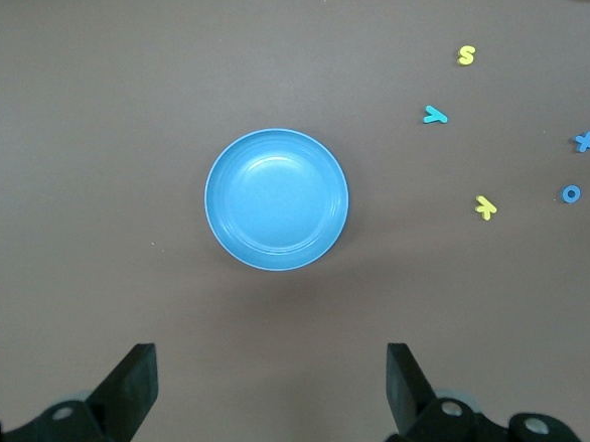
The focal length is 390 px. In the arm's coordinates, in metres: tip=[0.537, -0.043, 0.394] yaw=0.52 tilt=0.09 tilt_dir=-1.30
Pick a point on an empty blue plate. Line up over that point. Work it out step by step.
Empty blue plate: pixel (276, 198)
Spot straight below the gripper: (296, 199)
Offset right in the image: about -0.028 m
Offset up in the image: about 0.002 m
Image right, in the arm's axes = (cos(yaw), sin(yaw)) = (cos(0.52), sin(0.52)) = (0.868, 0.497)
Image up, in the arm's axes = (-sin(yaw), cos(yaw)) = (-0.497, 0.868)
Move = offset right * image right + offset up * image up = -0.028 * (0.868, 0.497) + 0.002 * (-0.497, 0.868) = (-0.025, -0.012) m
Goal = tip + move = (0.537, -0.043) + (-0.025, -0.012) = (0.512, -0.055) m
Distance to move = sqrt((-0.025)^2 + (-0.012)^2) = 0.028 m
Lined up before moving (within 0.02 m)? 0.028 >= 0.02, so no
